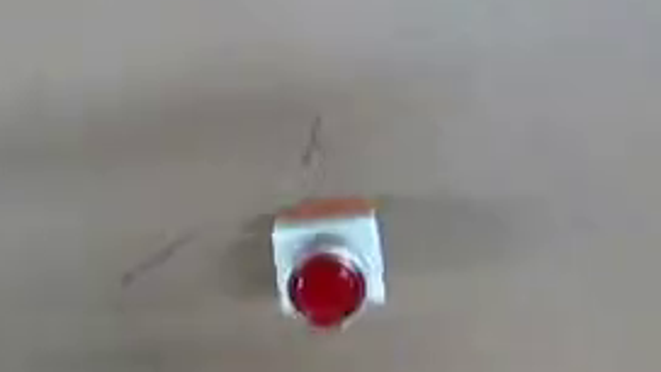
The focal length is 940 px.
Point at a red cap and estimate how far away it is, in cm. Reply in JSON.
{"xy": [324, 280], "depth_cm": 30.1}
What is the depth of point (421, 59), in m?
0.356
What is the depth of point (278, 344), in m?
0.383
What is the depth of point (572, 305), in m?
0.380
